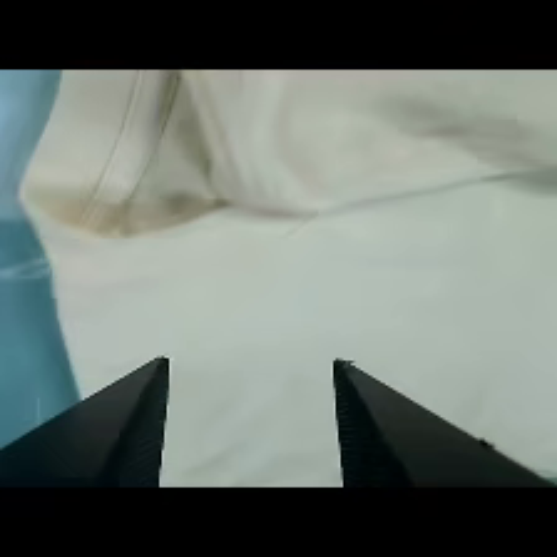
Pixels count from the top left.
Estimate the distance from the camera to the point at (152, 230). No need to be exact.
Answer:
209 mm.
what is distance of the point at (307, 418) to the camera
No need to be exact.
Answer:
291 mm.
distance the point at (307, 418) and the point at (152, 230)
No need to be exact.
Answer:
132 mm.
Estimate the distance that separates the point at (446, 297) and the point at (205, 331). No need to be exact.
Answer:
119 mm.
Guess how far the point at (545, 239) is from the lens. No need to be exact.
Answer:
289 mm.
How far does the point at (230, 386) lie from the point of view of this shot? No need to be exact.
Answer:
261 mm.
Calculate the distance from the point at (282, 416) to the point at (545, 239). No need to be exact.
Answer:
153 mm.
